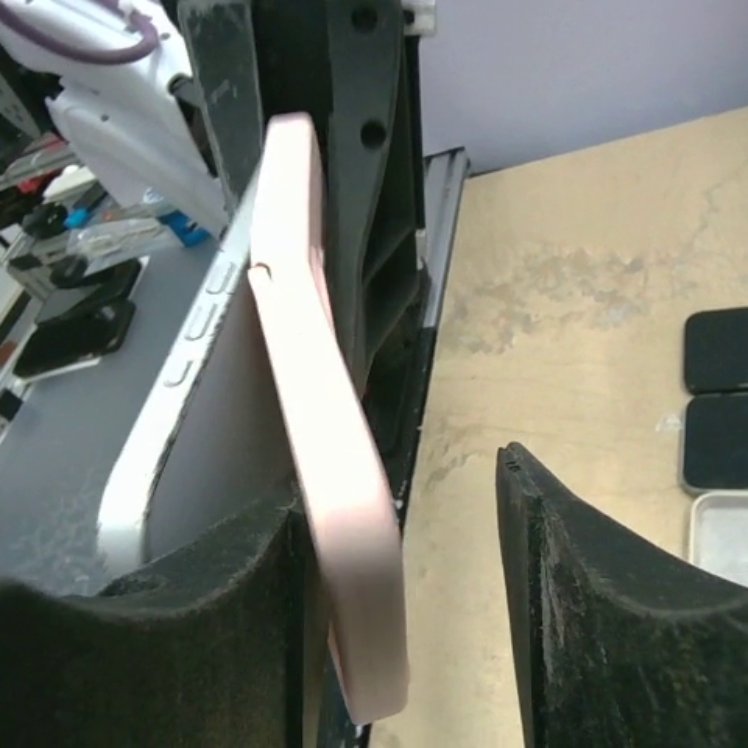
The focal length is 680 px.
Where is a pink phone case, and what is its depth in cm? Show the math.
Position in the image: (338, 466)
Edge pixels: (286, 427), (362, 411)
Apparent span = sqrt((362 - 286)^2 + (427 - 411)^2) = 78 px
Actual span: about 1.2 cm
Distance = focal length * actual span / apparent span = 680 * 1.2 / 78 = 10.5 cm
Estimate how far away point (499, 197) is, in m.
0.67
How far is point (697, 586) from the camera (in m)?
0.07
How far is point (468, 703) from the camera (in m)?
0.38
